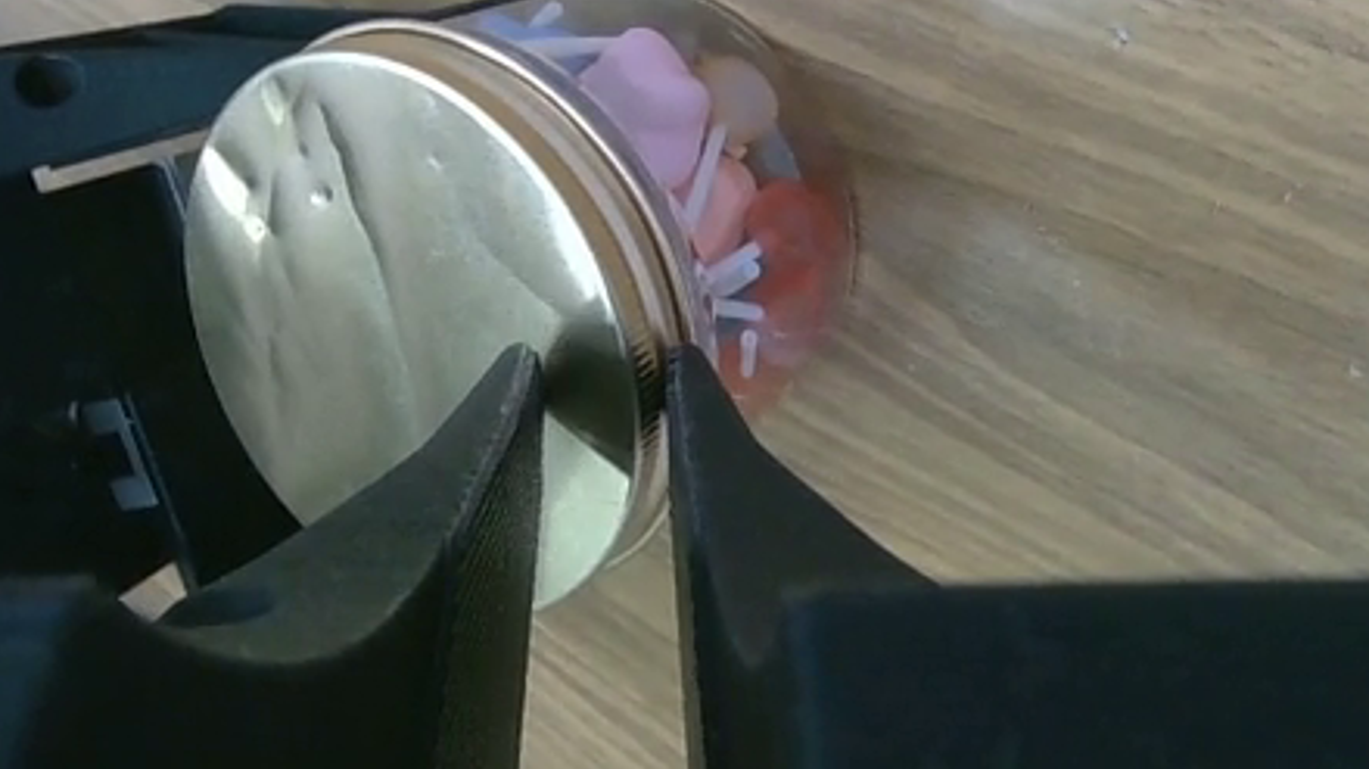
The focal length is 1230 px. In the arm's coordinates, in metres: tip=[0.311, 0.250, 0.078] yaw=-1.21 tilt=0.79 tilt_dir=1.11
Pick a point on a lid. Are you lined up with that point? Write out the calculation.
Lid: pixel (412, 210)
Going straight down, the gripper lands at: (608, 366)
Offset right in the image ≈ -0.028 m
Offset up in the image ≈ 0.016 m
Image right, in the arm's axes = (cos(yaw), sin(yaw)) = (cos(-1.21), sin(-1.21)) = (0.353, -0.936)
Image up, in the arm's axes = (-sin(yaw), cos(yaw)) = (0.936, 0.353)
Move = offset right * image right + offset up * image up = -0.028 * (0.353, -0.936) + 0.016 * (0.936, 0.353) = (0.005, 0.032) m
New position = tip + move = (0.311, 0.250) + (0.005, 0.032) = (0.316, 0.282) m
Length of the move = sqrt(0.005^2 + 0.032^2) = 0.032 m
Lined up (within 0.02 m)? 0.032 >= 0.02, so no
